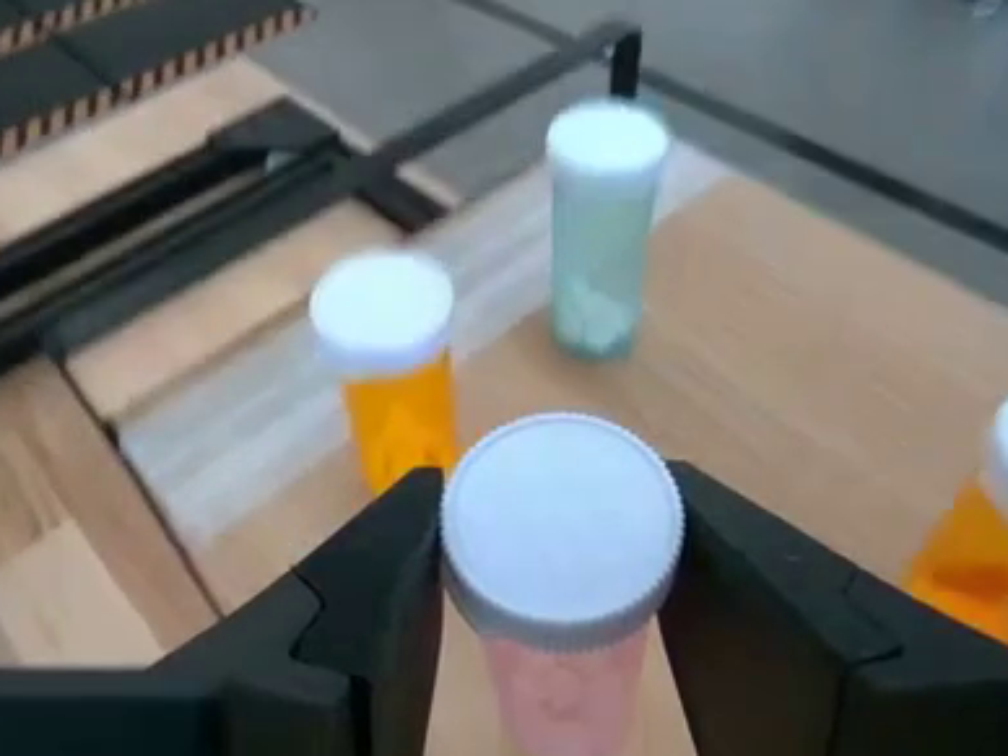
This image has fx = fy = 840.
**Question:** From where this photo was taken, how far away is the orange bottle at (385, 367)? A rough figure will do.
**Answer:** About 6 in.

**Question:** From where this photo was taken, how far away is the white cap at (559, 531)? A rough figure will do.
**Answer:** About 4 in.

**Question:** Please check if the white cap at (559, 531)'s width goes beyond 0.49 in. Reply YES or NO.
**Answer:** YES.

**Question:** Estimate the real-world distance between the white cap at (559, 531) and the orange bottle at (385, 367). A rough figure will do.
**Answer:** About 3 in.

